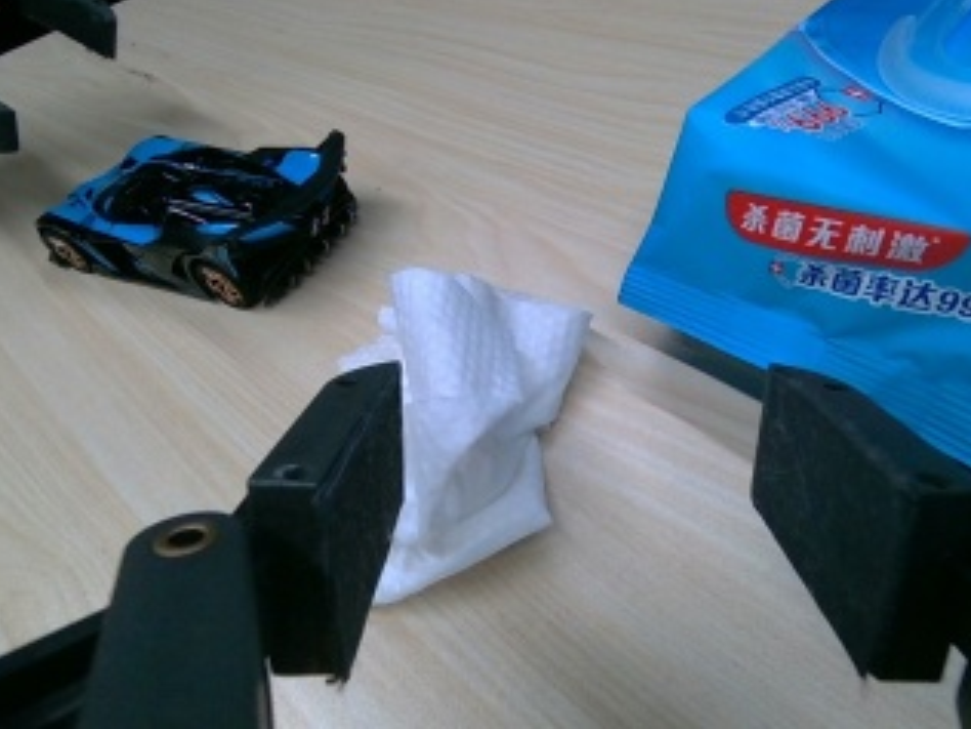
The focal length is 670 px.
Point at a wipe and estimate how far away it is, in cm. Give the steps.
Location: (474, 407)
Edge pixels: (416, 593), (477, 279)
Span in pixels = √((477 - 416)² + (593 - 279)²) = 320 px
Actual span ≈ 7.9 cm
Distance = focal length × actual span / span in pixels = 670 × 7.9 / 320 = 16.5 cm
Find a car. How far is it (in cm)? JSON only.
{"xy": [204, 216], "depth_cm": 23.7}
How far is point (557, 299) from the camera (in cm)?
21.5
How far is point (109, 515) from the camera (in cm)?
18.9
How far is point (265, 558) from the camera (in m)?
0.07
